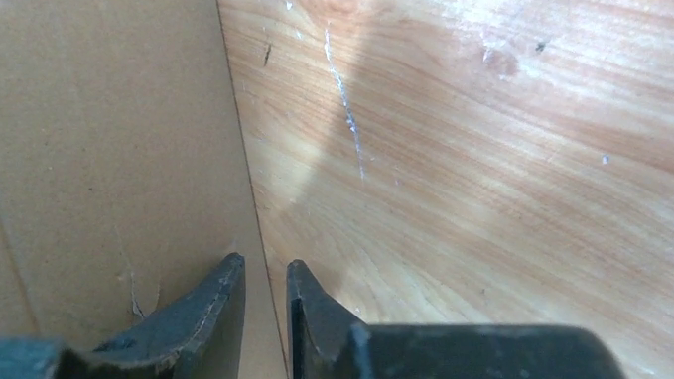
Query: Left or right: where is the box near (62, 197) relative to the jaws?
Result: left
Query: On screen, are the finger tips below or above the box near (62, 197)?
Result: below
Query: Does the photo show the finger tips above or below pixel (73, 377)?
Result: above
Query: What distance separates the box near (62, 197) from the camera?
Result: 113 mm
